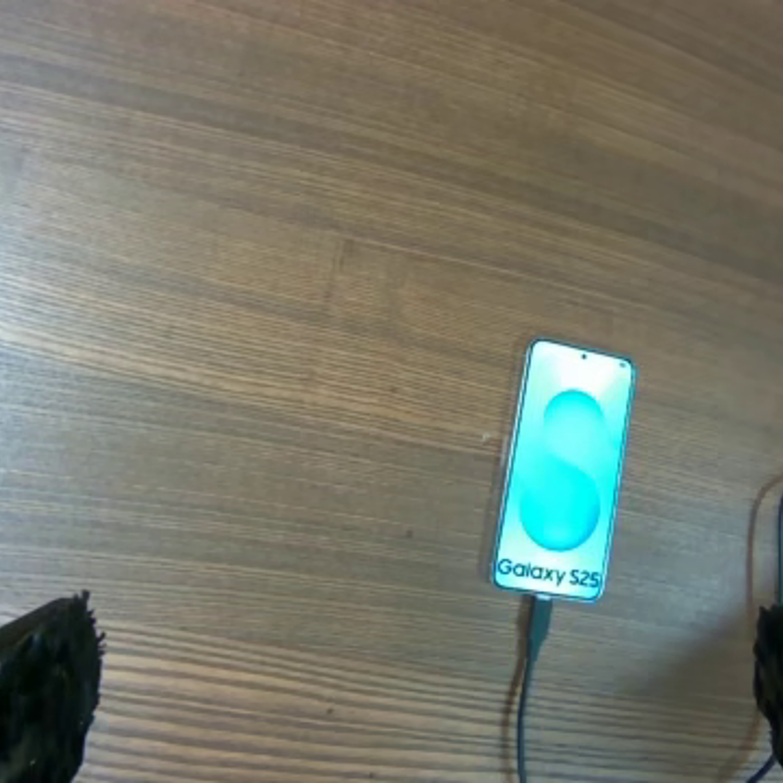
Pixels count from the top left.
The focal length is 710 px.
Prompt: Measure the phone for me, longest side.
Response: Based on the photo, the length of the phone is estimated at 145 mm.

